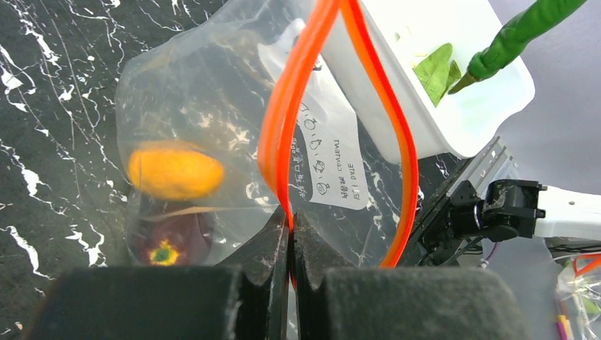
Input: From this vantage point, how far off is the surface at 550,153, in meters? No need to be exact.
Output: 0.66 meters
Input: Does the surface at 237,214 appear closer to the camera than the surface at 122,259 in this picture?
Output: no
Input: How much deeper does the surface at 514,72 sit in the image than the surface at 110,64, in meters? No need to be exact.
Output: 0.18 meters
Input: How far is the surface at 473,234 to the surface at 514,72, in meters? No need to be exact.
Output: 0.30 meters
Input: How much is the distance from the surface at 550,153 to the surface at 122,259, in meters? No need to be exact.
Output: 0.82 meters
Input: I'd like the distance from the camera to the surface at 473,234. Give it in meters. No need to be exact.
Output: 0.51 meters
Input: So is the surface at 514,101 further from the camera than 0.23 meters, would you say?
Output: yes
